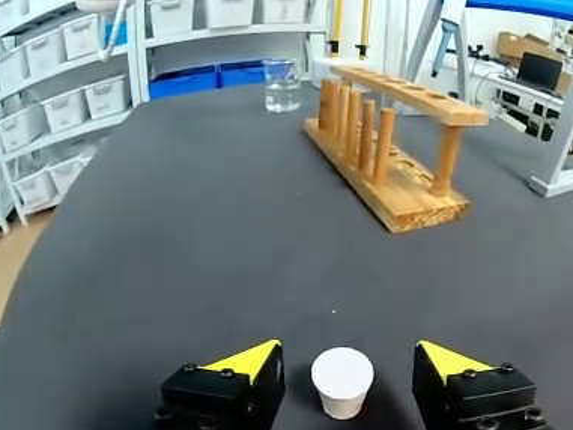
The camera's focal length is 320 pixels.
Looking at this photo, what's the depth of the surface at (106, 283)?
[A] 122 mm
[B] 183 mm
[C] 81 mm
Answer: B
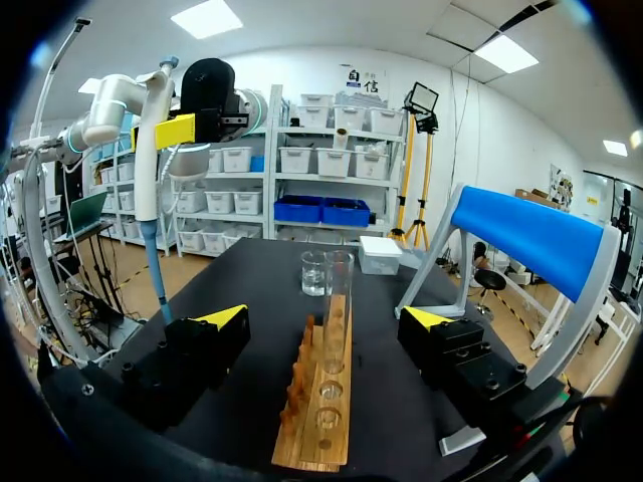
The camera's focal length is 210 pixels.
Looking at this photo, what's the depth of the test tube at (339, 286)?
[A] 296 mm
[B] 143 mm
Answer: B
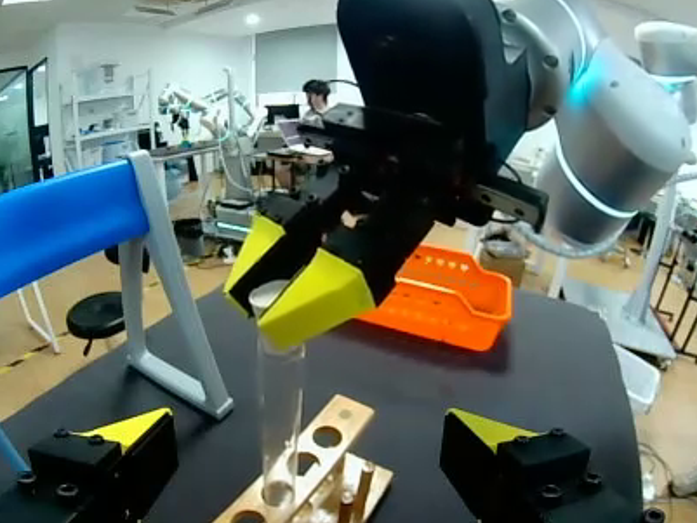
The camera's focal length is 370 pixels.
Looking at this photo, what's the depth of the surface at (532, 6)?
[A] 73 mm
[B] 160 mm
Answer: B
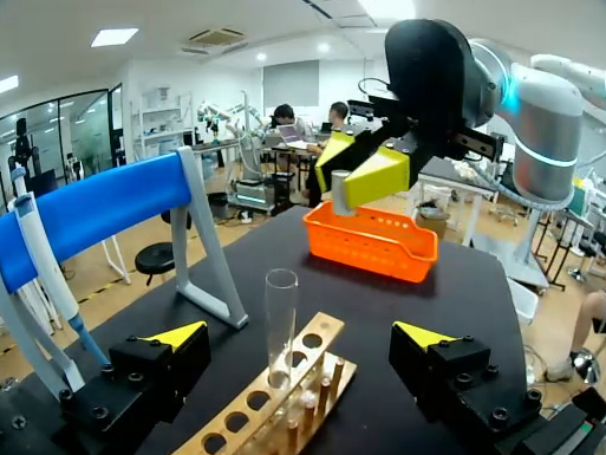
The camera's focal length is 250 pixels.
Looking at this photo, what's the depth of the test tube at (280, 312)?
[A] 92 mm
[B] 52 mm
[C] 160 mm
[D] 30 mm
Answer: C
